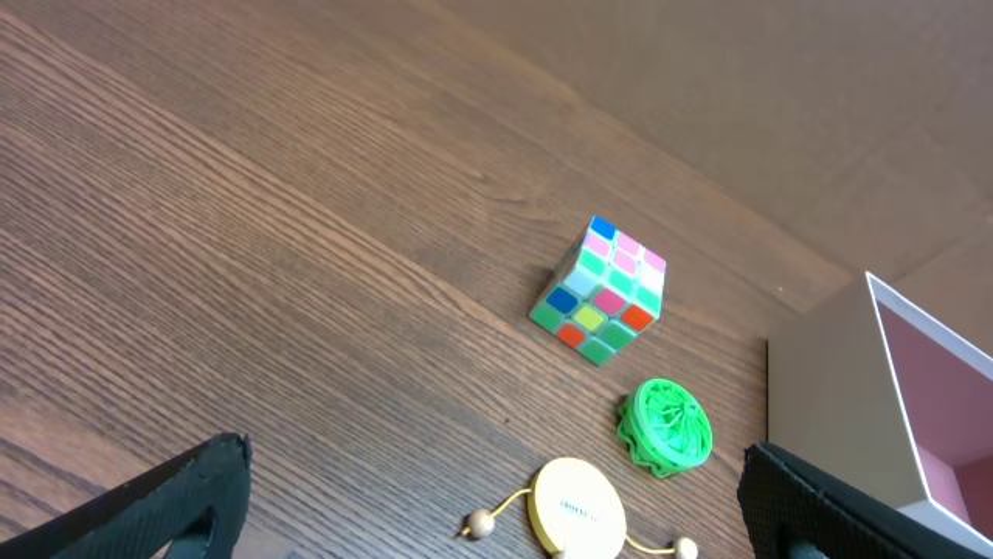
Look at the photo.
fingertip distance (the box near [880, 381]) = 11.4 inches
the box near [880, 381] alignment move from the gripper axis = right by 8.6 inches, down by 4.1 inches
